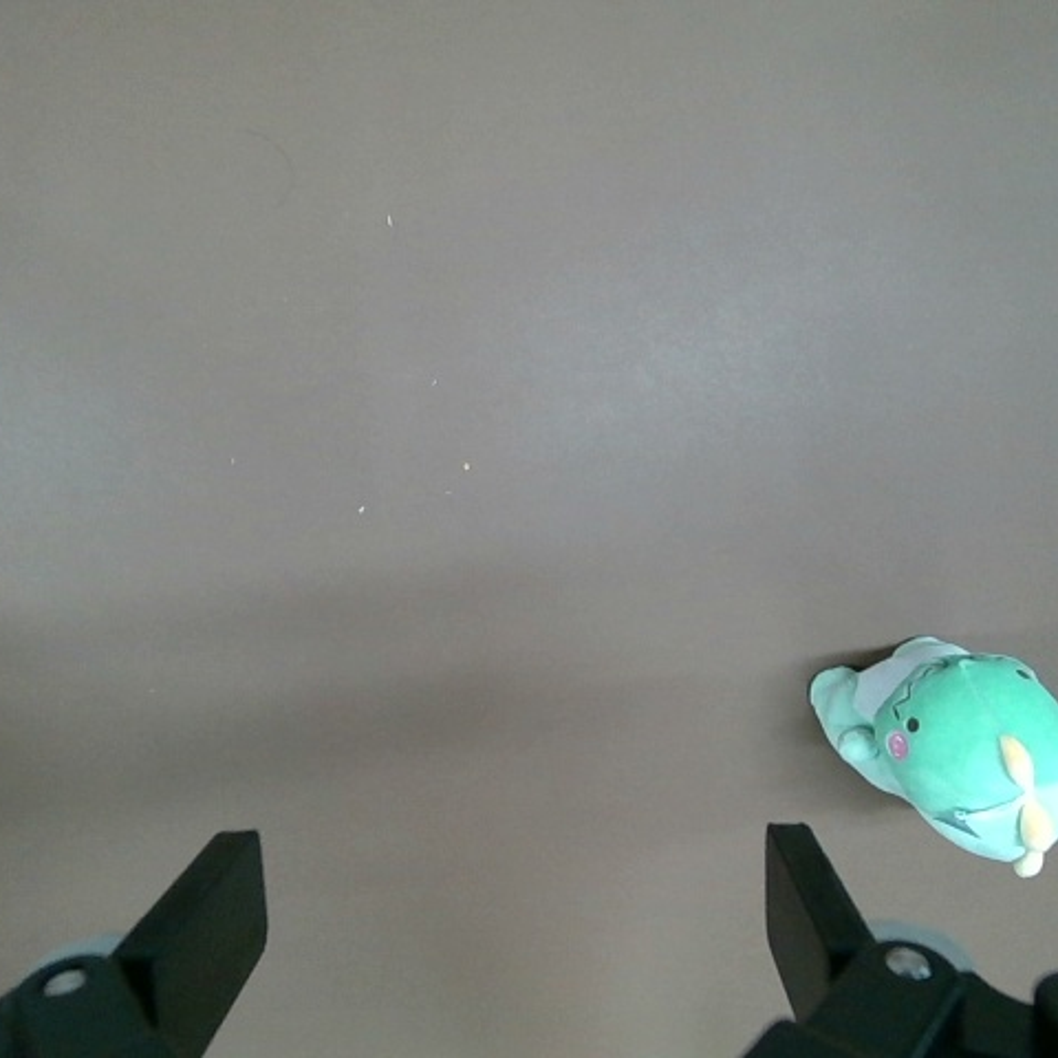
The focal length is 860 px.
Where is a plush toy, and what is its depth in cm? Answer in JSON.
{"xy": [951, 728], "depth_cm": 45.3}
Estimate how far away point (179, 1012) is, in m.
0.12
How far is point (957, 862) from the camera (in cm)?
63.6
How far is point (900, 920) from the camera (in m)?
0.64
